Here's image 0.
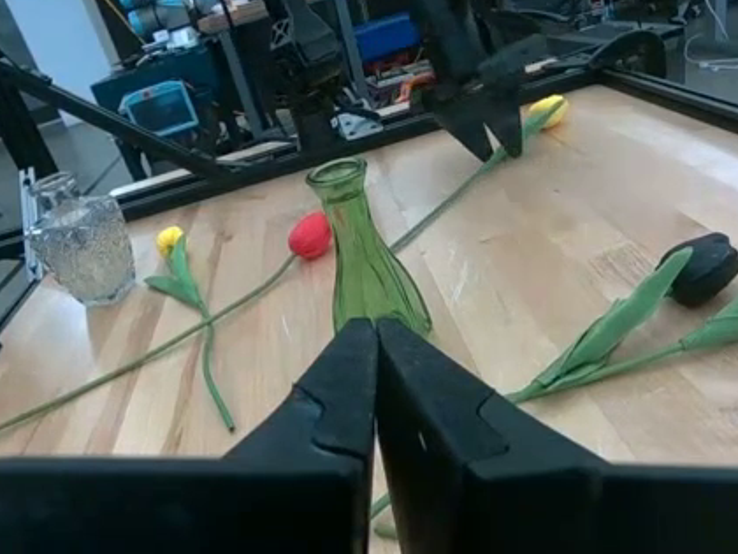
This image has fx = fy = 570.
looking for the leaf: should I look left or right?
right
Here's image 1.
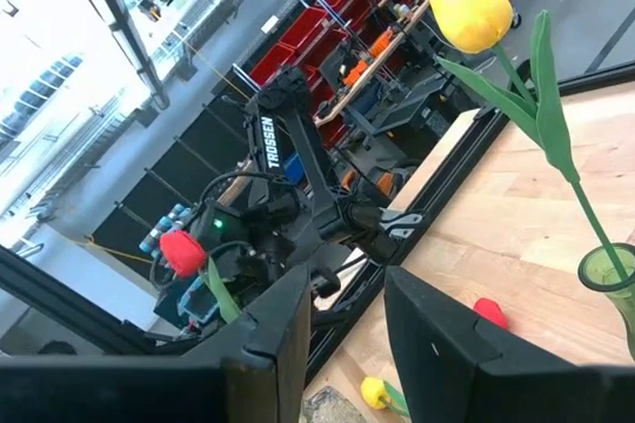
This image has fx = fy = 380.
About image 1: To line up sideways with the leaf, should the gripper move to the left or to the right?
right
